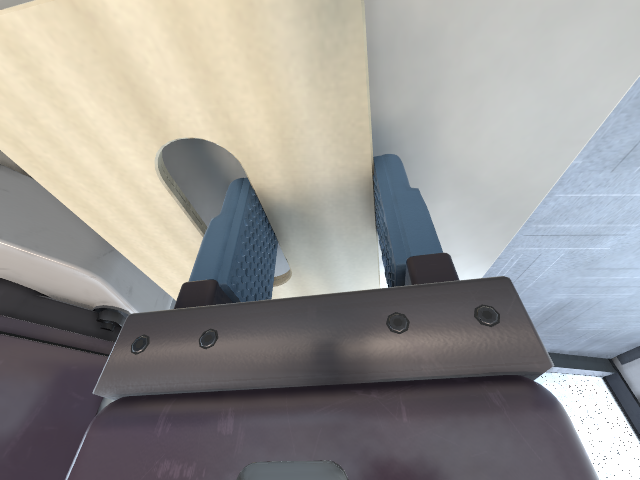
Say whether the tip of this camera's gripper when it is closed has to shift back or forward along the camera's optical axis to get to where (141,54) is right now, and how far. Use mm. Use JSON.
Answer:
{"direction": "back", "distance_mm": 50}

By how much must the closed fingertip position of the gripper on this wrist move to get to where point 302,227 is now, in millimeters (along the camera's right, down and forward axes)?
(-8, 12, 3)

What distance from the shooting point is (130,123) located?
0.095 metres

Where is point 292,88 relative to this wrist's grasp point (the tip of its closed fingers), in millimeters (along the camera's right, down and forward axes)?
(-8, -28, -43)

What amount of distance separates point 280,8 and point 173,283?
0.489 ft

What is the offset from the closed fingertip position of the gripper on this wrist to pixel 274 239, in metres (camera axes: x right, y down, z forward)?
(-0.021, 0.017, 0.008)

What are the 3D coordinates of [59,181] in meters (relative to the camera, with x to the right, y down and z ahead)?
(-0.101, -0.023, 0.113)

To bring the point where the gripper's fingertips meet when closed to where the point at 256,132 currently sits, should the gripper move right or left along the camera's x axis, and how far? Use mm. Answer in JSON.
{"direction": "left", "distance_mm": 21}

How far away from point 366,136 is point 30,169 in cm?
12.5

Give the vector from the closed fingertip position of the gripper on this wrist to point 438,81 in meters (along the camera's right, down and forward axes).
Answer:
(0.056, -0.057, 0.005)

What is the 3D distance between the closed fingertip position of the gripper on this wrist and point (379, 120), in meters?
0.057

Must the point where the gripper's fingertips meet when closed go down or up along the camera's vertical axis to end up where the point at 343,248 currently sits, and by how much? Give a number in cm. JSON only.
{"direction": "down", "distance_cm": 2.2}

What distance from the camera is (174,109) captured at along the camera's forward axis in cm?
9.1

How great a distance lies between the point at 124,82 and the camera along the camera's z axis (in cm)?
8.5

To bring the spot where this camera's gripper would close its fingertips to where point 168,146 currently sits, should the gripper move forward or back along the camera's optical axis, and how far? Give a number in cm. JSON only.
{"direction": "forward", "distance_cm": 3.0}

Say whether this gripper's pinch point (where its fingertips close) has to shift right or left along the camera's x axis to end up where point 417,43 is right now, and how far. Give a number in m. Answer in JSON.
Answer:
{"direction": "right", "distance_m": 0.042}

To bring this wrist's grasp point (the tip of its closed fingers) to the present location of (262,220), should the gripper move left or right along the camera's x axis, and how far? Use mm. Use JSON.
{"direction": "left", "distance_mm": 25}

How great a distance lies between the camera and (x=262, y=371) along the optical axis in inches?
2.37

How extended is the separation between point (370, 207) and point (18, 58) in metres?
0.120

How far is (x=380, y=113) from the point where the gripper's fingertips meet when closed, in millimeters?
58
